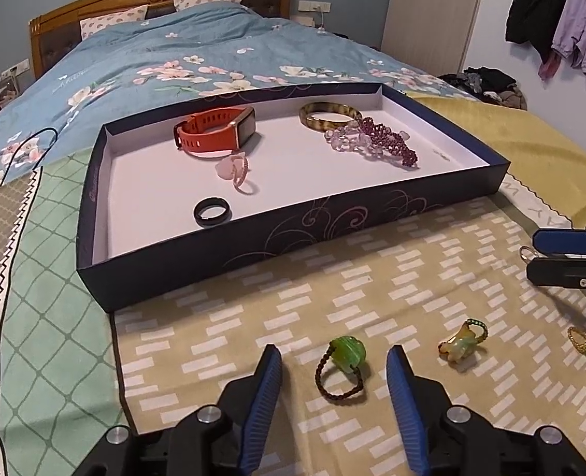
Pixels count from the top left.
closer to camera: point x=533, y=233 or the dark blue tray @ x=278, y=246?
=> dark blue tray @ x=278, y=246
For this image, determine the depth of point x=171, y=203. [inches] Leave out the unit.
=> 7.9
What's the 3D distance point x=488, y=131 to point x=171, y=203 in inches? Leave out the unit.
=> 14.9
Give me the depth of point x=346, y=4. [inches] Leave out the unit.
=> 78.8
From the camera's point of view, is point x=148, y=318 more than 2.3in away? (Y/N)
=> Y
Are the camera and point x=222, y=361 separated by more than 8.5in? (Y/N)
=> N
